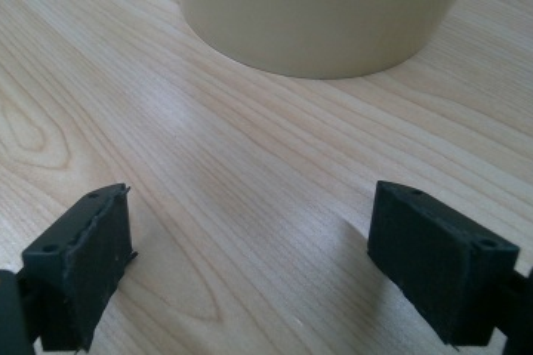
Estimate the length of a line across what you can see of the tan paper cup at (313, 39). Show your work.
Physical span ≈ 9.9 cm
Opposite edges: (203, 39), (428, 39)
Apparent span = 428 − 203 = 225 px
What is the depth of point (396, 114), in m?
0.129
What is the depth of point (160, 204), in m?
0.110
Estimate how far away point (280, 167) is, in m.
0.117
